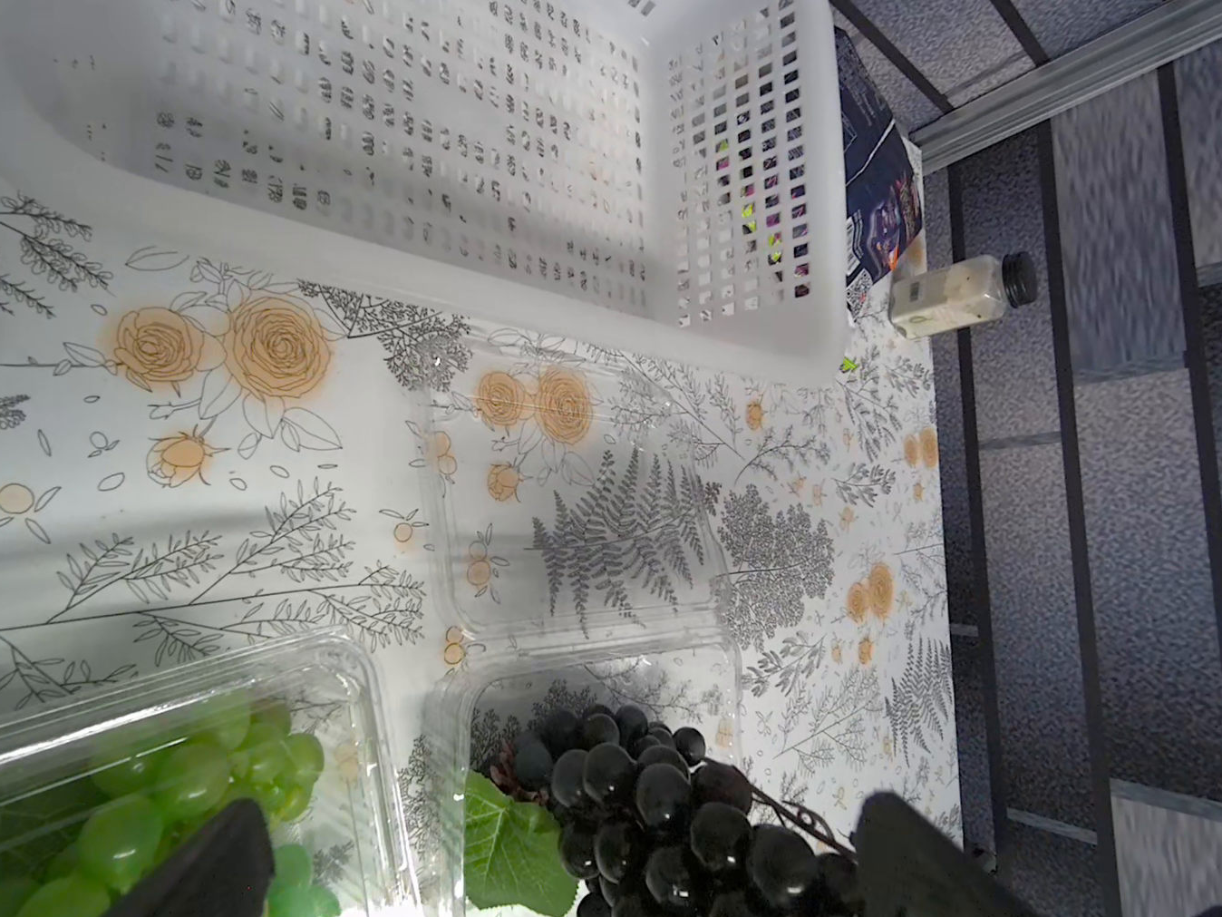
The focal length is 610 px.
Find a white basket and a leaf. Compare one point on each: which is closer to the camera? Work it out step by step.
White basket: pixel (524, 129), depth ≈ 30.8 cm
Leaf: pixel (518, 873), depth ≈ 25.5 cm
Depths: 25.5 < 30.8
Closer: leaf
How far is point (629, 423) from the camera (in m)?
0.34
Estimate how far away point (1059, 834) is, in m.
0.58
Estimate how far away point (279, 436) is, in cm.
22.8
